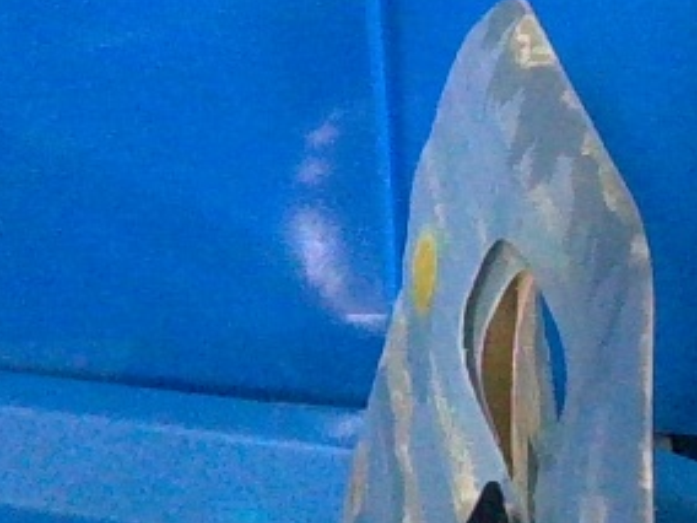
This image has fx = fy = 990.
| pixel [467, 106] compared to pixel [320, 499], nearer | Pixel [467, 106]. |
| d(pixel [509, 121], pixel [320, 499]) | 16.8 cm. |
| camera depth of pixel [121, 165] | 23.3 cm. |
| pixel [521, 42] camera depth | 11.3 cm. |
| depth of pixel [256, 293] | 24.8 cm. |
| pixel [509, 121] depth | 10.4 cm. |
